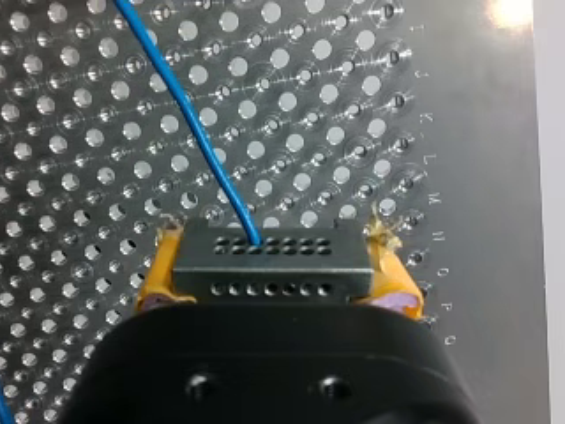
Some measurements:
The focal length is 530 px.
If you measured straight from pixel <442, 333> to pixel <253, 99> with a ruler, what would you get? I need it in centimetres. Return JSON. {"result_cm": 17.5}
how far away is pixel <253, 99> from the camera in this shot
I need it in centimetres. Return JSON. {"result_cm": 26.4}
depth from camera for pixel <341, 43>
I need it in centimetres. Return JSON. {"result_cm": 25.7}
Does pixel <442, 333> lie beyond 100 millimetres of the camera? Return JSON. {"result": true}
